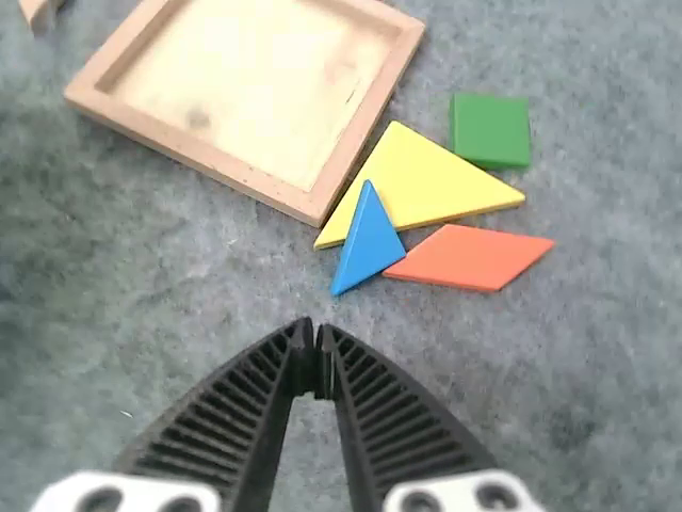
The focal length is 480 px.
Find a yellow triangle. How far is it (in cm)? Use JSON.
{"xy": [424, 186], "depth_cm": 21.0}
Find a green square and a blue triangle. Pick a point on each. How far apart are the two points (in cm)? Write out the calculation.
Green square: pixel (488, 125), depth ≈ 22.4 cm
Blue triangle: pixel (373, 248), depth ≈ 19.7 cm
Gap in the image plane ≈ 8.0 cm
Depth gap = 22.4 - 19.7 = 2.7 cm
Total distance = √(gap in the image plane² + depth gap²) = √(8.0² + 2.7²) = 8.4 cm
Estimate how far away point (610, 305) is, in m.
0.211
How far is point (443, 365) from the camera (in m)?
0.194
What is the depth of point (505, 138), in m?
0.223
